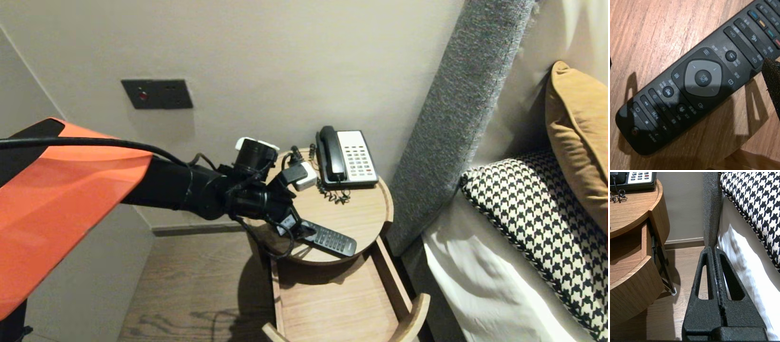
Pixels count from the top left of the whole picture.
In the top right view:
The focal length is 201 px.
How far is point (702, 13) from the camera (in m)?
0.19
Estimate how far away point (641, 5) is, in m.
0.20
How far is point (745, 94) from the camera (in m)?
0.18
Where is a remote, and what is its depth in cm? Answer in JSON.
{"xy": [708, 77], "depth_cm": 16.3}
